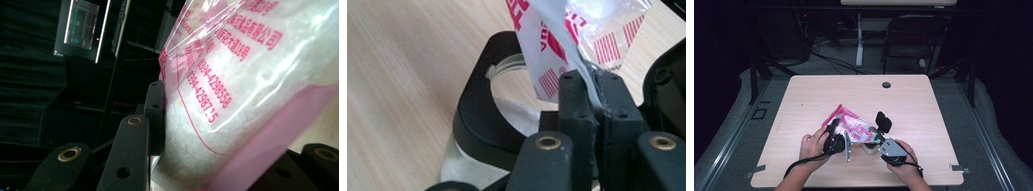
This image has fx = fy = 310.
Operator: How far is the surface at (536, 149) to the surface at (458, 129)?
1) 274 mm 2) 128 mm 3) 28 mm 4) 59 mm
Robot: 4
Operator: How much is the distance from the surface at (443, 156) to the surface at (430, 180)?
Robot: 16 mm
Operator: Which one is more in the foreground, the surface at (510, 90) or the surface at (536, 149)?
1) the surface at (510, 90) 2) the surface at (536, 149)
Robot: 2
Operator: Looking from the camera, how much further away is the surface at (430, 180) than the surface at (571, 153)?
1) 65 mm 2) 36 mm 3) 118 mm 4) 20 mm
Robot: 3
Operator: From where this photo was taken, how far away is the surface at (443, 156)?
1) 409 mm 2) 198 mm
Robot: 2
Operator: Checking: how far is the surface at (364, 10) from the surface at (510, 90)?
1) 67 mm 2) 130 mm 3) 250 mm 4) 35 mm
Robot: 2
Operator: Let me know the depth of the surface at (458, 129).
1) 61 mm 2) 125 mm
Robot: 2
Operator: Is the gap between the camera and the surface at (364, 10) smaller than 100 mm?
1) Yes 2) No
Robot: 2
